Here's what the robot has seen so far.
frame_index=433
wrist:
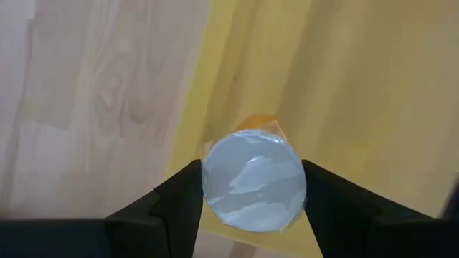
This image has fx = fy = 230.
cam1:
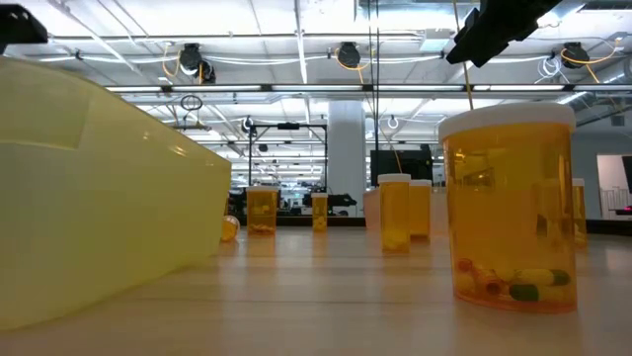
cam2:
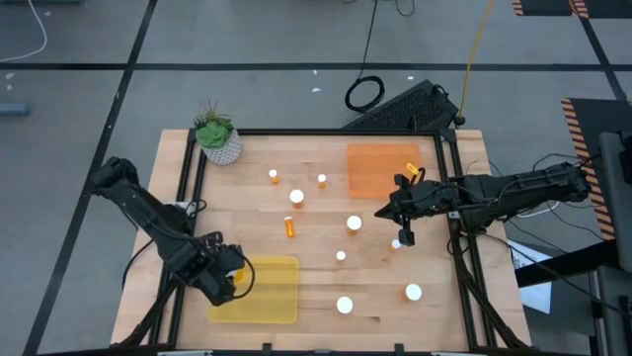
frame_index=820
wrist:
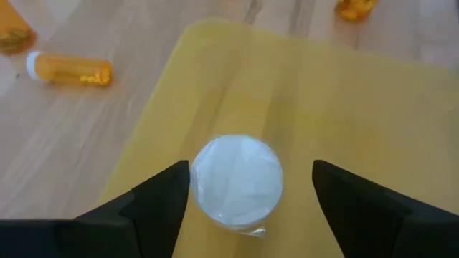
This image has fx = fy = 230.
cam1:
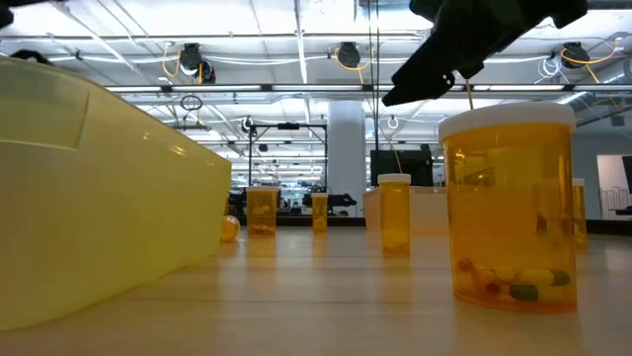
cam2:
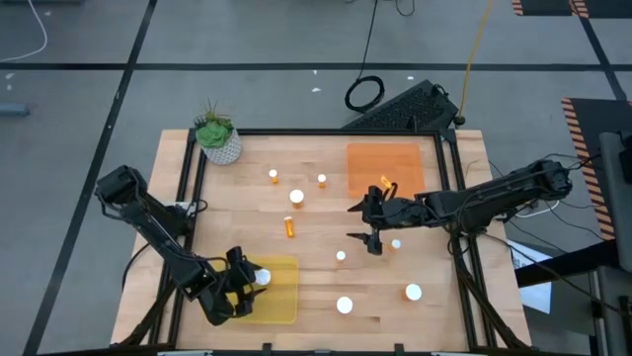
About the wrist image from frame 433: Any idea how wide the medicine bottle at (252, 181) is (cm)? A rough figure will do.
about 4 centimeters
